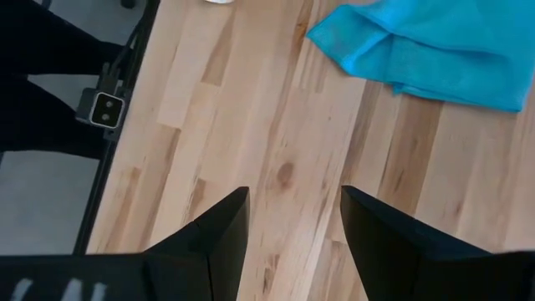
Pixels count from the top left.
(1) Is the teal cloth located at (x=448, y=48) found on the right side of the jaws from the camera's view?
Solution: Yep.
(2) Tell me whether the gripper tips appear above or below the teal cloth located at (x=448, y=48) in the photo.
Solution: Below.
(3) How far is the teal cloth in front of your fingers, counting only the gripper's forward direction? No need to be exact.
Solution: About 21 cm.
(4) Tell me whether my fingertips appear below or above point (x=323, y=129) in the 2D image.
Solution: Below.
